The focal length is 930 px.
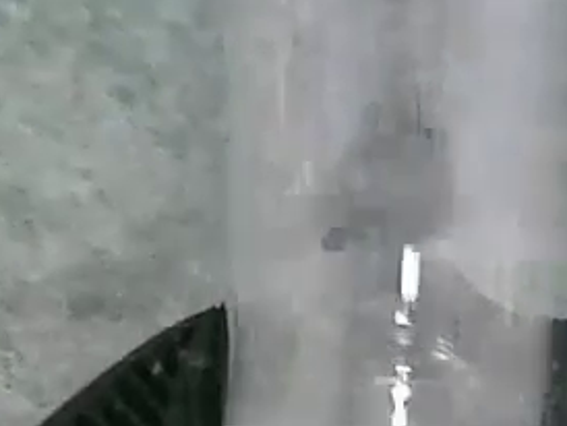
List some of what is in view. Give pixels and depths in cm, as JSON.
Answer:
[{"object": "held bottle", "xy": [394, 94], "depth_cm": 12.0}]

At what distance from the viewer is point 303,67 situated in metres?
0.120

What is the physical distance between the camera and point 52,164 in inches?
5.16

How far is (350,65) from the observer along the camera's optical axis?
0.119 m

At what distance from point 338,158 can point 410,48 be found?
0.017m

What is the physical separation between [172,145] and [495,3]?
0.048 metres

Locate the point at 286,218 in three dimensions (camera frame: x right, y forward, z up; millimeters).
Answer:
(0, 127, -1)

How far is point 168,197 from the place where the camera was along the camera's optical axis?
13.2 centimetres

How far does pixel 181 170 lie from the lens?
0.131 meters

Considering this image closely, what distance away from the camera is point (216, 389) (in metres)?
0.119

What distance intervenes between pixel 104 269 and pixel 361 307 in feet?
0.122

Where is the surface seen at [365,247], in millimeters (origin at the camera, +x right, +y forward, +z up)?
(11, 127, -5)

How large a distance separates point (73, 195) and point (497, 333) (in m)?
0.063

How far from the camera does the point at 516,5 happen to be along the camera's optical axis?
0.386 feet

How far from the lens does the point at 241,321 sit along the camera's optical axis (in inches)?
5.21
